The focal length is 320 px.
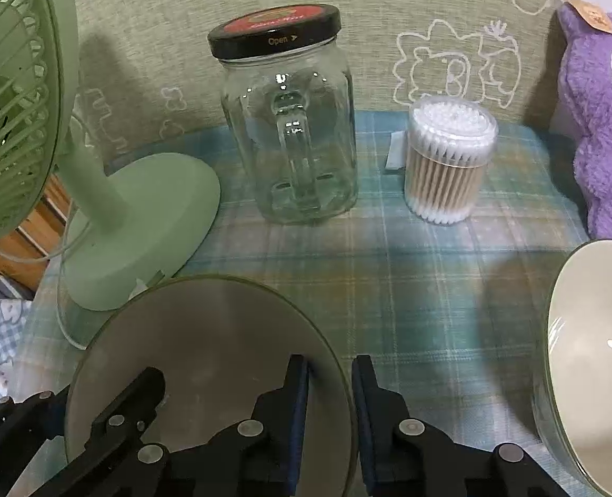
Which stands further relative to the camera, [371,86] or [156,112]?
[156,112]

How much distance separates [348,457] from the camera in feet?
0.27

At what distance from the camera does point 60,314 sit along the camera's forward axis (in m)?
0.22

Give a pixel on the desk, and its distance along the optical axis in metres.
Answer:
[436, 292], 0.185 metres

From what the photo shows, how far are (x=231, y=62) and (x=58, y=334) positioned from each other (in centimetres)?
24.6

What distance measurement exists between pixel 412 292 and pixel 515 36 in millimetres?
253

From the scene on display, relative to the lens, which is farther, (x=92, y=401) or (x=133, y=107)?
(x=133, y=107)

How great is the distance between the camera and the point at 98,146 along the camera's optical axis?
335mm

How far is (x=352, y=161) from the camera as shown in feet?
0.67

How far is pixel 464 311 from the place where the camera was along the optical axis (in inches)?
6.85

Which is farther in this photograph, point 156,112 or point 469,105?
point 156,112

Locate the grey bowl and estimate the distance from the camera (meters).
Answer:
(204,344), 0.148 meters

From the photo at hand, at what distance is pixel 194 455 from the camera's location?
0.07 meters

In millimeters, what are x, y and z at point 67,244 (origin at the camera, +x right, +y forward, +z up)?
(-223, 243, 11)

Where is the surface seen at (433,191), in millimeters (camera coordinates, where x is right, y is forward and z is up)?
(82, 198, 39)

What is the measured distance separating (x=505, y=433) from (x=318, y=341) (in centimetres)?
12.1

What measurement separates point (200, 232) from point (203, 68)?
16.3 cm

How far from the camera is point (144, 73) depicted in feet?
0.87

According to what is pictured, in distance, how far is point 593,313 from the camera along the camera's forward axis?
4.48 inches
